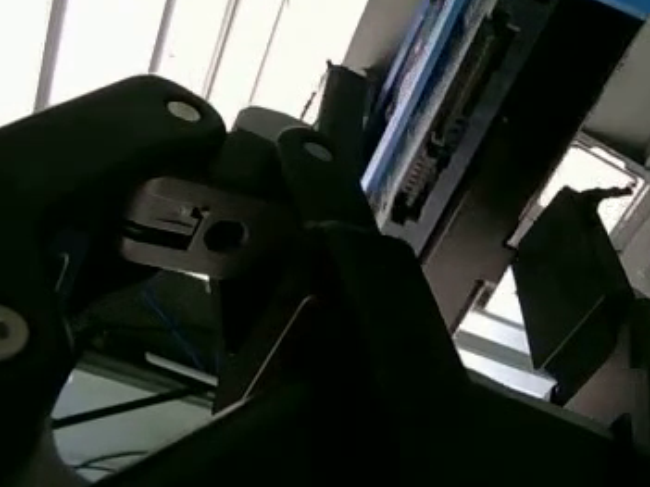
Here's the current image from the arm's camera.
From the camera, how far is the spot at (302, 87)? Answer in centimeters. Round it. 28 cm
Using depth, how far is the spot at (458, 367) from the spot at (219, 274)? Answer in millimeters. 41 mm
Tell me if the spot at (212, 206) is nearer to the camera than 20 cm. Yep
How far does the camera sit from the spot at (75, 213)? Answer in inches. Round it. 3 in
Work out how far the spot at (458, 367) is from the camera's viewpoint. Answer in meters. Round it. 0.08 m
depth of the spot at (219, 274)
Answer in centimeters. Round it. 11 cm
